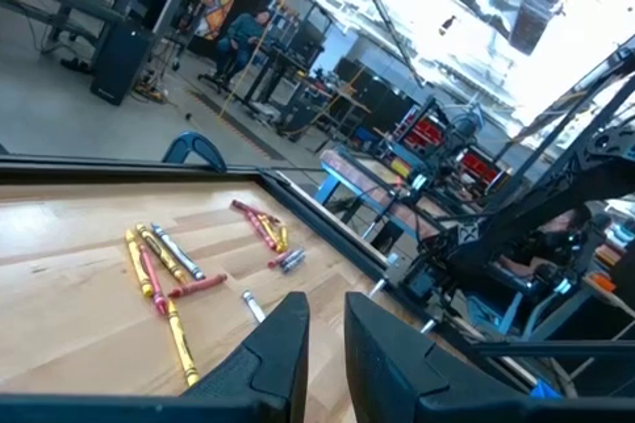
If the grey crayon at <161, 234> were pushed to the left in the image, would it end up nearer the photo's centre?
Answer: no
Are both of these false from the camera's view: 'the yellow crayon at <128, 234> is right of the gripper' and 'the gripper is left of the yellow crayon at <128, 234>'?
Answer: yes
